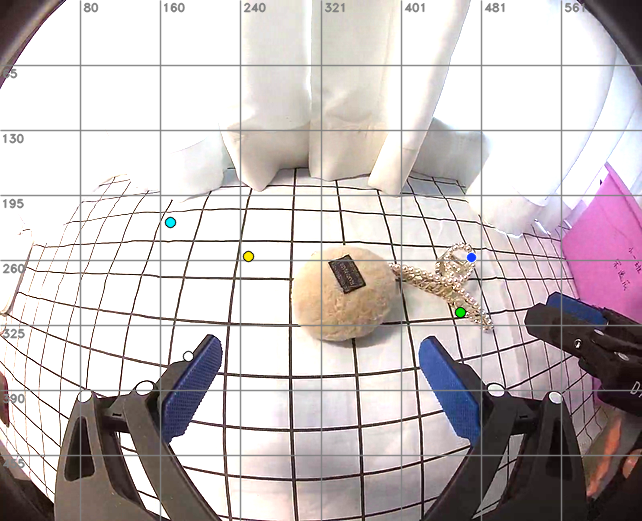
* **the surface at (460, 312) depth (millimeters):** 200
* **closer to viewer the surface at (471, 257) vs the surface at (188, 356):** surface at (188, 356)
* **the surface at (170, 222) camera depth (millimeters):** 221
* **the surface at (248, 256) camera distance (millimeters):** 210
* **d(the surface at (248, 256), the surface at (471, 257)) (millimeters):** 197
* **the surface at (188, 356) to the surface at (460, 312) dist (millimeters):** 236
